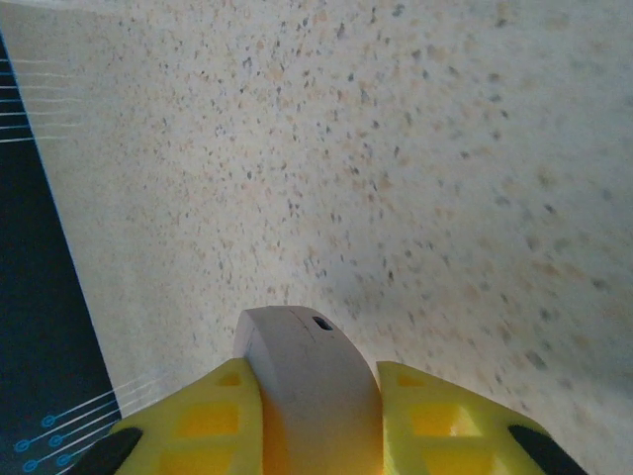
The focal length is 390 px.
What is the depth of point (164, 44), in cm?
18.7
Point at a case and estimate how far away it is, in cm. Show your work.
Position in the image: (312, 380)
Opposite edges: (276, 409), (368, 366)
Size in pixels = √((368 - 276)² + (409 - 366)²) = 102 px
Physical size ≈ 2.2 cm
Distance from the camera = focal length × physical size / size in pixels = 390 × 2.2 / 102 = 8.4 cm
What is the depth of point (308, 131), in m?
0.130
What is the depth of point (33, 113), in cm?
48.9
